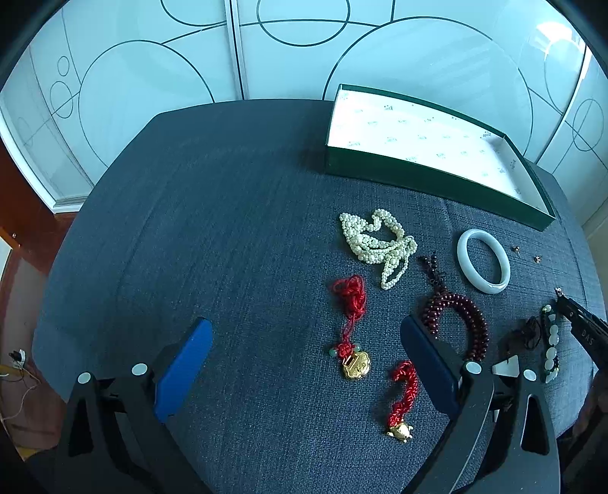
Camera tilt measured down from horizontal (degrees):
58
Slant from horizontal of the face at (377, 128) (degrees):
1
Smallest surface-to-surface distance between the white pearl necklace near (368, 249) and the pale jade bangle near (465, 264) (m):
0.04
